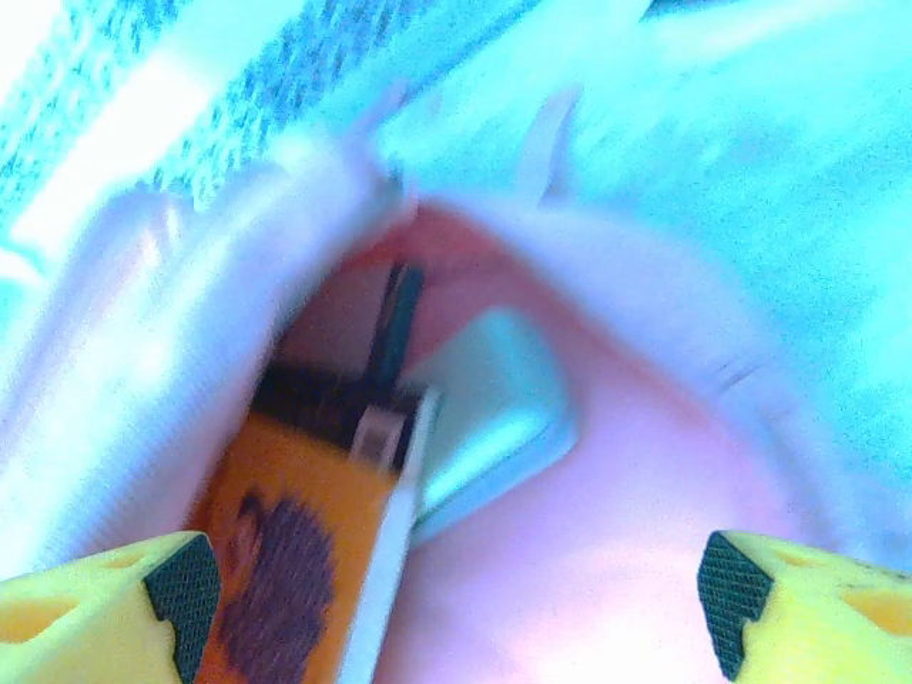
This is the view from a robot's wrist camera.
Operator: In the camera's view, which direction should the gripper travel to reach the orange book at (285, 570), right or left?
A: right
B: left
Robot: B
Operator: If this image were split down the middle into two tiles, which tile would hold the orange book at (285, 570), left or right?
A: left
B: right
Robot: A
